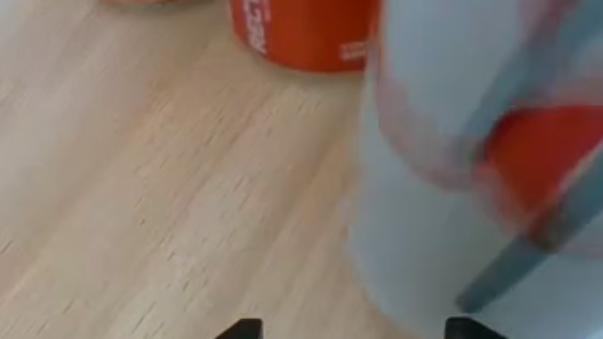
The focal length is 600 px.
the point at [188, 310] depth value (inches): 5.8
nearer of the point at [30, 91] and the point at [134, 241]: point at [134, 241]
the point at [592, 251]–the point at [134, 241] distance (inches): 4.5
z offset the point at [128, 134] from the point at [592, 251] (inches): 3.7
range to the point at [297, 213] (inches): 6.3
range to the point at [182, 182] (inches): 6.6
